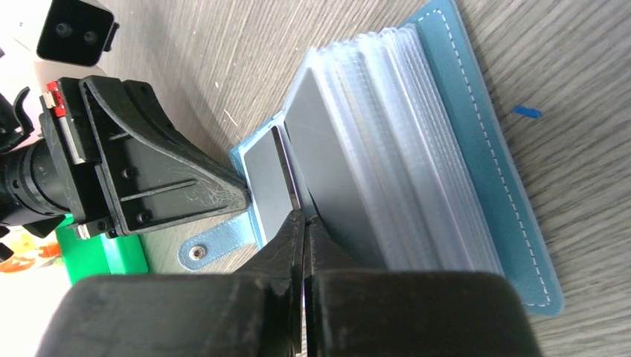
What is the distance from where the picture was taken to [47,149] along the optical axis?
206 mm

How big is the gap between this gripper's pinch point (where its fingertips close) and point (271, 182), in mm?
32

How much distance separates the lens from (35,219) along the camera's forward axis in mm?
233

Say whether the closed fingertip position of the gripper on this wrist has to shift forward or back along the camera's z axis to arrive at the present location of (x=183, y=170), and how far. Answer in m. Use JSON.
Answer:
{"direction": "forward", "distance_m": 0.049}

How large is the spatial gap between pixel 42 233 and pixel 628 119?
0.347 meters

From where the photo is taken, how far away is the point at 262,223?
0.642 ft

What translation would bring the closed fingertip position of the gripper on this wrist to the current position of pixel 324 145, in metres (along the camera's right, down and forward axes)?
(0.007, -0.031, -0.040)

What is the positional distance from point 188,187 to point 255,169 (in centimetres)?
4.8

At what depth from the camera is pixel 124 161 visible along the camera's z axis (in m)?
0.201

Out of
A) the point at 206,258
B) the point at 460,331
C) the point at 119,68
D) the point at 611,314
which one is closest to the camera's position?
the point at 460,331

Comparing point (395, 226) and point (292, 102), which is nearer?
point (395, 226)

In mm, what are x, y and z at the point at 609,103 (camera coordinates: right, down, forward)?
(76, -20, 81)

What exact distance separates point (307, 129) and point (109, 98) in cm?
14.3

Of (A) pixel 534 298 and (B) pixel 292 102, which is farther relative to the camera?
(B) pixel 292 102

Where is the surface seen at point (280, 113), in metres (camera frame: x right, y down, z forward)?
(-0.015, -0.035, 0.161)

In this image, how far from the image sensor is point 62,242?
0.485 meters

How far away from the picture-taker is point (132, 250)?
42.8 cm

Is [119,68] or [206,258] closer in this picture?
[206,258]

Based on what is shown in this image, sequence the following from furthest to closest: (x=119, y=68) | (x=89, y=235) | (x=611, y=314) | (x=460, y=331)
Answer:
1. (x=119, y=68)
2. (x=89, y=235)
3. (x=611, y=314)
4. (x=460, y=331)

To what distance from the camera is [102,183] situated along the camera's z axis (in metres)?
0.196

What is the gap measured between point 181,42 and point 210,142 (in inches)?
3.05

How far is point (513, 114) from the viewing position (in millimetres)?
97

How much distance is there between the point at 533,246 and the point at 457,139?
39 mm

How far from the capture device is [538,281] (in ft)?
0.319

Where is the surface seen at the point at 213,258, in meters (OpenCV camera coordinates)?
(-0.065, 0.050, 0.213)

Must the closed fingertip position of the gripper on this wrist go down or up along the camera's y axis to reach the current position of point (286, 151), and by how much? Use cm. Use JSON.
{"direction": "up", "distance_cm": 3.3}
